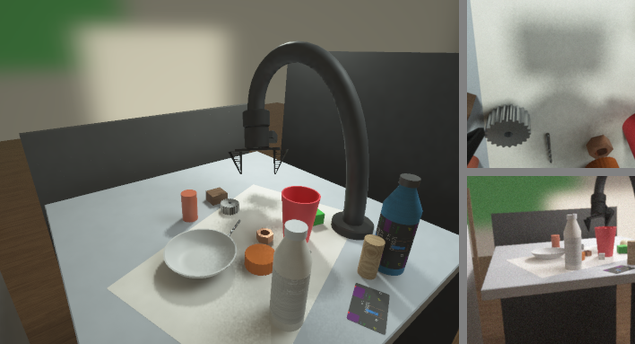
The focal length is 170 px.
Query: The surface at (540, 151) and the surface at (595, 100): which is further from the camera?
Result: the surface at (540, 151)
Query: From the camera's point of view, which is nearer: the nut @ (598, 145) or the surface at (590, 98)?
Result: the surface at (590, 98)
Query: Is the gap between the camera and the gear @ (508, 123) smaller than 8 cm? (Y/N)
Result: N
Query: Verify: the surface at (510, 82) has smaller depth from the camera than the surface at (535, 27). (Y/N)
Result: N
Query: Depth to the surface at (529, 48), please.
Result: roughly 15.3 cm
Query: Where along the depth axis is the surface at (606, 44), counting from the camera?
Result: roughly 16.0 cm
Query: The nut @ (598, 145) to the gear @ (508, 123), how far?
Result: roughly 13.5 cm
